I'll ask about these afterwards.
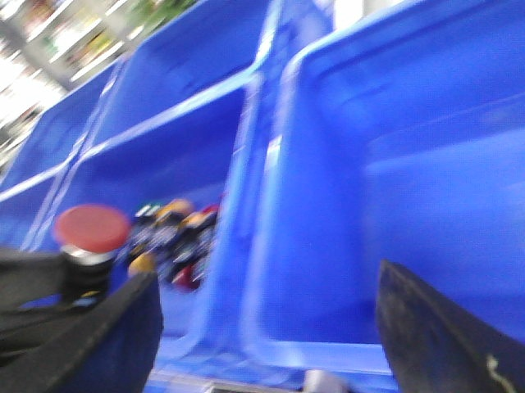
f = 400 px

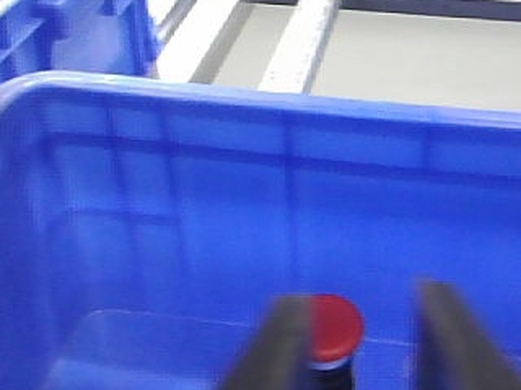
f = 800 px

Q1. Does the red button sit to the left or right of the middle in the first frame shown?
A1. left

